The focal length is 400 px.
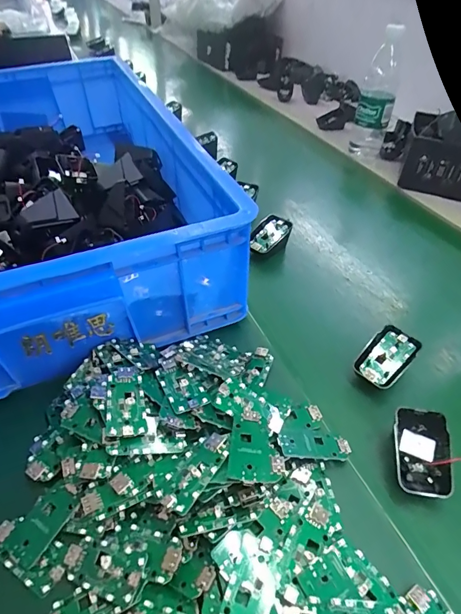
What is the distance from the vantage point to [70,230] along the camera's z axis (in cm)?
44.2

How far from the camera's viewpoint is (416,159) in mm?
709

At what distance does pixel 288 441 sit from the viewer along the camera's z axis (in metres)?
0.343

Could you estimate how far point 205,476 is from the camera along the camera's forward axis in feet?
0.967

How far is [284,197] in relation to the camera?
7.142ft

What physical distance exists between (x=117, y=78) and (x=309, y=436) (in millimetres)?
836

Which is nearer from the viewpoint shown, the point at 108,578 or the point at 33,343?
the point at 108,578

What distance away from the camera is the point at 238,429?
0.326 meters

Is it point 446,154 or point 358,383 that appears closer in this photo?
point 358,383

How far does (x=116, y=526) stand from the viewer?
30.5cm

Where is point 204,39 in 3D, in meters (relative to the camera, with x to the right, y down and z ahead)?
(-0.100, -1.036, 1.542)

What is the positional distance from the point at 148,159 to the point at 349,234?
553 millimetres

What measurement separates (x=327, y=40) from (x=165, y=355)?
1374 millimetres

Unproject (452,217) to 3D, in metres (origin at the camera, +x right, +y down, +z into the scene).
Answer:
(0.385, -0.155, 0.689)

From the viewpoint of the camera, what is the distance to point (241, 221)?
1.174ft

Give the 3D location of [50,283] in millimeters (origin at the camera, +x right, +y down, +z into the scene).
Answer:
(-147, -19, 325)

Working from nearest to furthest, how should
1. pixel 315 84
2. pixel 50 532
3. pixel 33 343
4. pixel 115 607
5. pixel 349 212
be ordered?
pixel 115 607 → pixel 50 532 → pixel 33 343 → pixel 349 212 → pixel 315 84

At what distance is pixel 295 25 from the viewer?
1.283m

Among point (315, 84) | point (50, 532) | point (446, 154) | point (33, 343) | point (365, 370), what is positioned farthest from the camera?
point (315, 84)

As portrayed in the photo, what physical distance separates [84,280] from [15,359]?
0.111 m

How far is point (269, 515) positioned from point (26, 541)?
18.3 cm

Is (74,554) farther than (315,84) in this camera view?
No

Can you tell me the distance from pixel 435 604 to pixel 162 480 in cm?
20.7
